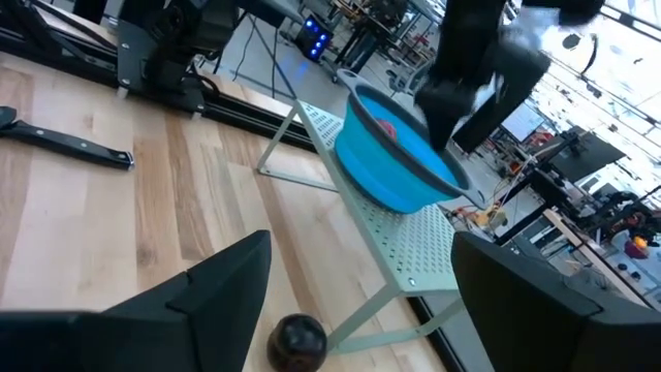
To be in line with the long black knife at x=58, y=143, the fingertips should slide 293mm left.
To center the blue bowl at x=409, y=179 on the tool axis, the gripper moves 70mm right and 59mm down.
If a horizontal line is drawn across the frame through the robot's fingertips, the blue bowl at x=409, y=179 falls above it.
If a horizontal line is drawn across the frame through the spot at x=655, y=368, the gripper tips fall above it.
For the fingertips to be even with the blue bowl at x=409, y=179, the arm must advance 240mm.
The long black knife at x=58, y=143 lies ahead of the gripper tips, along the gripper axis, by 241mm.
